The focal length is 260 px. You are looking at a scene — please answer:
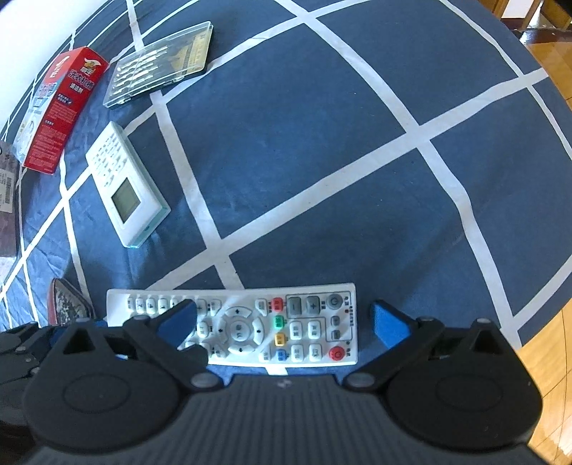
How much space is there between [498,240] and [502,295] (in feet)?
0.125

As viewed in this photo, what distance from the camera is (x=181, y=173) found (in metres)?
0.187

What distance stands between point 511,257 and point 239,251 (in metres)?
0.190

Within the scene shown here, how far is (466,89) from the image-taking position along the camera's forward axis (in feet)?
0.483

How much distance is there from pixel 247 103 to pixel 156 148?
8.5cm

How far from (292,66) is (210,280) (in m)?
0.174

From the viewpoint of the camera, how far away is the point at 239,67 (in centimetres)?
18.7

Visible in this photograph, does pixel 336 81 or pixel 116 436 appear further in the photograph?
pixel 336 81

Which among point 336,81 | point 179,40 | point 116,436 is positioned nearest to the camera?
point 116,436

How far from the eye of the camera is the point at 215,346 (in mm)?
134

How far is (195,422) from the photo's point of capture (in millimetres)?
41

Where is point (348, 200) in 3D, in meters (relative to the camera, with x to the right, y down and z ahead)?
(0.040, -0.024, 0.160)

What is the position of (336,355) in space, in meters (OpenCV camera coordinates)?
(0.030, 0.063, 0.134)

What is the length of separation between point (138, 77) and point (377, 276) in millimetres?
277

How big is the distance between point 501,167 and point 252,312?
19.7 centimetres

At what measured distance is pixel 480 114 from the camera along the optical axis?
14.4 cm

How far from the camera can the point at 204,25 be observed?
0.194 metres

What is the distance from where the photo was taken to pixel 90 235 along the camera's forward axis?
205 mm

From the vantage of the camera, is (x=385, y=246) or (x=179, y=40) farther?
(x=179, y=40)

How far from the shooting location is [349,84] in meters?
0.167

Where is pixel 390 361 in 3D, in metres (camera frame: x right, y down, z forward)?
(0.029, 0.033, 0.063)

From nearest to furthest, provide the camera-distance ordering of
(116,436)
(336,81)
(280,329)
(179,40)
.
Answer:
(116,436)
(280,329)
(336,81)
(179,40)

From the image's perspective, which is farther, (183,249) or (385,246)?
(183,249)
